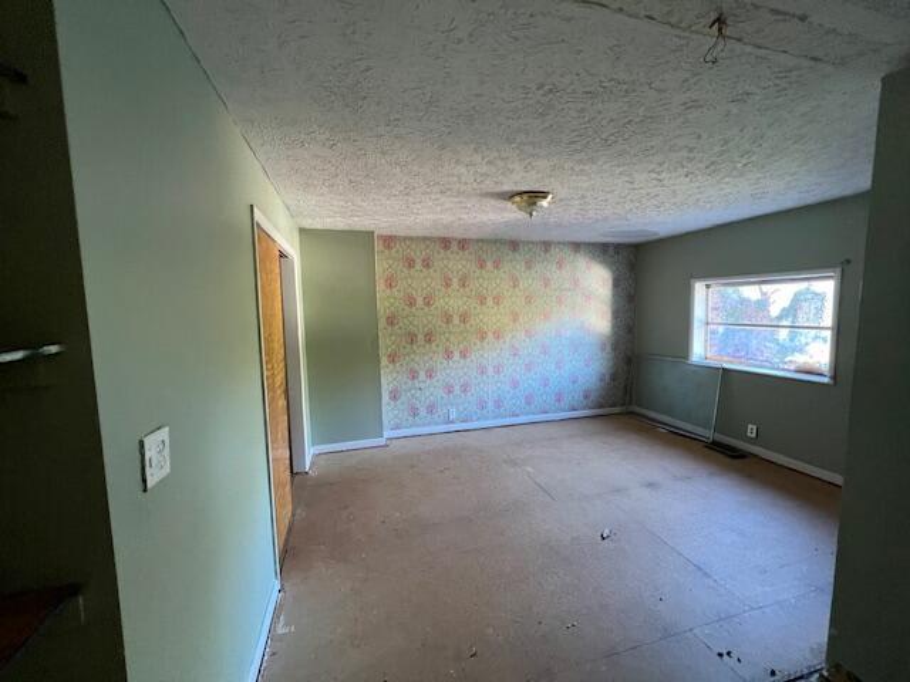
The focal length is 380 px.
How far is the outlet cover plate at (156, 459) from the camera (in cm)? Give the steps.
Edges: (154, 429), (156, 485)
Physical size: about 12.7 cm
Apparent size = sqrt((156 - 154)^2 + (485 - 429)^2) = 56 px
Distance = focal length * physical size / apparent size = 380 * 12.7 / 56 = 86.2 cm
